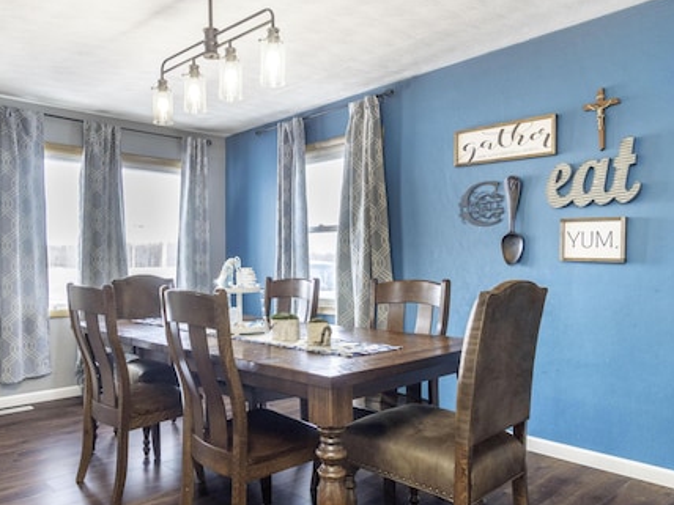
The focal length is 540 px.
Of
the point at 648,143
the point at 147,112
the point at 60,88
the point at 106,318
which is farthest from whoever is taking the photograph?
the point at 147,112

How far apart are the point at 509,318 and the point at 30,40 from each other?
9.53ft

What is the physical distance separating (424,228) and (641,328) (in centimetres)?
139

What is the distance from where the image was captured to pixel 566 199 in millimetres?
3093

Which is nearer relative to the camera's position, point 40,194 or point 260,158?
point 40,194

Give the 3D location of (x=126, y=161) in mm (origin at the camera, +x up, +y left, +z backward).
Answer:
(813, 1874, -4592)

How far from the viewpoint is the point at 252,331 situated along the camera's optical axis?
2.64 metres

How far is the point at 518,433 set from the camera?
6.73 ft

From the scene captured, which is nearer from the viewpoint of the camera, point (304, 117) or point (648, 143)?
point (648, 143)

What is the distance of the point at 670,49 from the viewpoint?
2807 millimetres

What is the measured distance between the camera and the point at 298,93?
409 cm

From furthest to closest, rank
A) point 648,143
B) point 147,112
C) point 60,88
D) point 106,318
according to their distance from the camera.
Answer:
1. point 147,112
2. point 60,88
3. point 648,143
4. point 106,318

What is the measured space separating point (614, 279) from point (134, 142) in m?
3.84

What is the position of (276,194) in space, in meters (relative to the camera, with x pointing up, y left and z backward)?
(0.52, 0.56, -4.80)

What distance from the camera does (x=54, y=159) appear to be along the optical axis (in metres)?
4.18

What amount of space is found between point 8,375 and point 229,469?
110 inches

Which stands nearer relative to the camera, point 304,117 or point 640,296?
point 640,296

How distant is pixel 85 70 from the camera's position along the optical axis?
3.38 m

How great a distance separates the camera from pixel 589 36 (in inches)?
120

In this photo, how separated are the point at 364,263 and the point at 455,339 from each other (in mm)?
1395

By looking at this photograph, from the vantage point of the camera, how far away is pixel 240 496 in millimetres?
1827

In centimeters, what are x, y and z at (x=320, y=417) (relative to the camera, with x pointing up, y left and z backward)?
(-54, 6, -175)

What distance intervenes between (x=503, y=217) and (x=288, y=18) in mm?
1713
